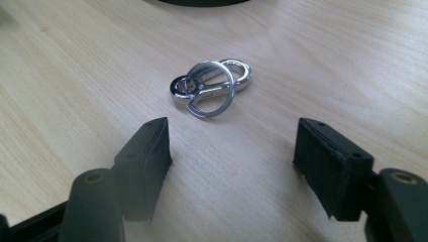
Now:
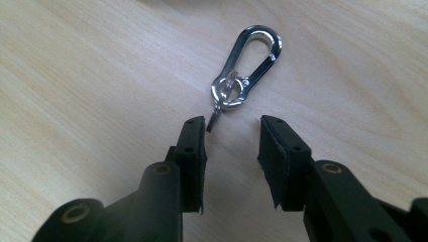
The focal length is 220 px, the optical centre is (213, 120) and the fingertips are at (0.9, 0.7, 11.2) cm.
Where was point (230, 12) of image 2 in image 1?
[229, 21]
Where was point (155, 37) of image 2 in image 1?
[172, 30]
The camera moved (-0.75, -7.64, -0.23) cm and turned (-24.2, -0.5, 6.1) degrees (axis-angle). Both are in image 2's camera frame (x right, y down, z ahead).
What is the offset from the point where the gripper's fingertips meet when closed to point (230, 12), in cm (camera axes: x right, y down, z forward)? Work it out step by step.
In image 1: (229, 21)
Lens distortion: small
With the camera's turn undone = (229, 21) rotated by (24.2, 0.5, -6.1) degrees = (216, -130)
Shift in y = -130 - 12 = -142 px
Pixels from centre = -130 - 120 = -250 px
Depth = (focal length * move down - pixels from centre * move ahead) / shift = (220 * (-7.64) - (-250) * (-0.23)) / (-142) = (-1680.8 - 57.5) / (-142) = -1738.3 / (-142) = 12.2 cm
Right of the camera = (x - centre x) * depth / focal length = (230 - 213) * 12.2 / 220 = 0.9 cm
Down from the camera = (y - centre y) * depth / focal length = (12 - 120) * 12.2 / 220 = -6.0 cm
From the fingertips = (right, down, depth) - fingertips = (0.9, -6.0, 12.2) - (0.9, 0.7, 11.2) = (0.0, -6.7, 1.0) cm
Between the fingers? no
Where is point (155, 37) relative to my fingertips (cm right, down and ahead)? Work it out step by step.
In image 1: (172, 30)
Lens distortion: small
With the camera's turn undone = (172, 30) rotated by (24.2, 0.5, -6.1) degrees = (142, -103)
Shift in y = -103 - 37 = -140 px
Pixels from centre = -103 - 120 = -223 px
Depth = (focal length * move down - pixels from centre * move ahead) / shift = (220 * (-7.64) - (-223) * (-0.23)) / (-140) = (-1680.8 - 51.29) / (-140) = -1732.09 / (-140) = 12.4 cm
Right of the camera = (x - centre x) * depth / focal length = (155 - 213) * 12.4 / 220 = -3.3 cm
Down from the camera = (y - centre y) * depth / focal length = (37 - 120) * 12.4 / 220 = -4.7 cm
From the fingertips = (right, down, depth) - fingertips = (-3.3, -4.7, 12.4) - (0.9, 0.7, 11.2) = (-4.2, -5.4, 1.2) cm
Between the fingers? no
